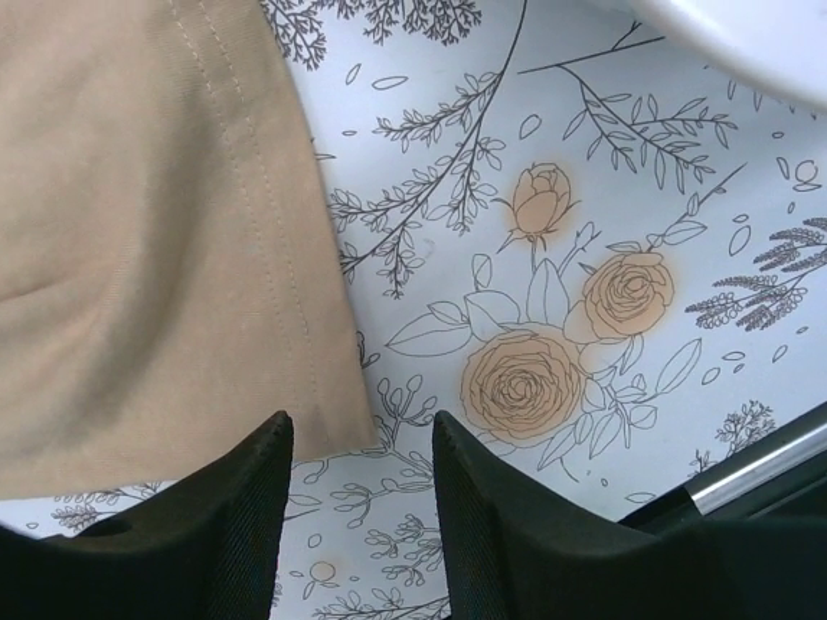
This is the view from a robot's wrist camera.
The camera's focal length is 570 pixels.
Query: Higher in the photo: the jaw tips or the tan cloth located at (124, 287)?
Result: The tan cloth located at (124, 287) is higher in the photo.
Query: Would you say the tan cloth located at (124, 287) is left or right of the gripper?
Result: Left, that's it.
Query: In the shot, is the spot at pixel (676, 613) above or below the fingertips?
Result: The spot at pixel (676, 613) appears below the fingertips in the shot.
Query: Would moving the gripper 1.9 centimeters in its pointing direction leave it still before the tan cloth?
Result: yep
